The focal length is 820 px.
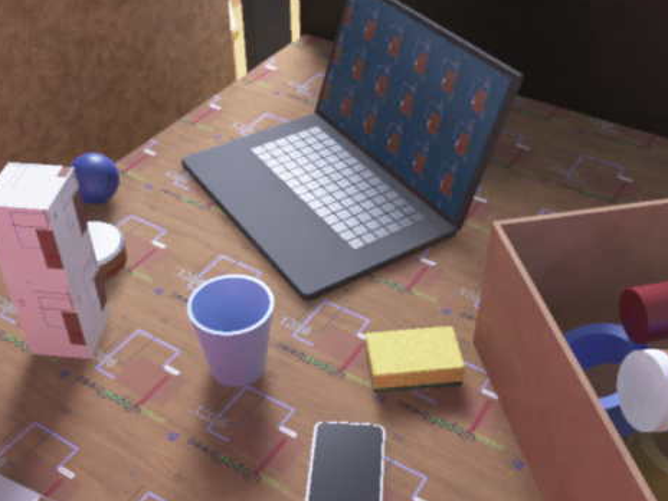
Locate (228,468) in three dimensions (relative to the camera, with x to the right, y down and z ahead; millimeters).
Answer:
(-101, 208, 775)

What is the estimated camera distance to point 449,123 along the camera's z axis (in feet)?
3.359

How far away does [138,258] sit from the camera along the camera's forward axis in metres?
1.008

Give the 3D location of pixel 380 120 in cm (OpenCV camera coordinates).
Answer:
(6.4, -17.9, 112.7)

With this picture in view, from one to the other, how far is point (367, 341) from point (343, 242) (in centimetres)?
18.4

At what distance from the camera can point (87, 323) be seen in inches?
34.02

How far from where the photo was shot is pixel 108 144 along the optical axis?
141.3 centimetres

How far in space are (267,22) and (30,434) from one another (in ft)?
6.069

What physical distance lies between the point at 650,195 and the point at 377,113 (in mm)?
386

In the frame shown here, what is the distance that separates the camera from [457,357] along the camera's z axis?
84.5 cm

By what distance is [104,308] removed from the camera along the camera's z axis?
35.88 inches

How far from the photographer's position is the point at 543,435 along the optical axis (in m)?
0.729

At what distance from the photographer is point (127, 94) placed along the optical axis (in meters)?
1.409

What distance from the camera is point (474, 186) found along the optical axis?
1.001 metres

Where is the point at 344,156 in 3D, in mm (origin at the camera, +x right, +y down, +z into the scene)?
(15, -133, 1155)
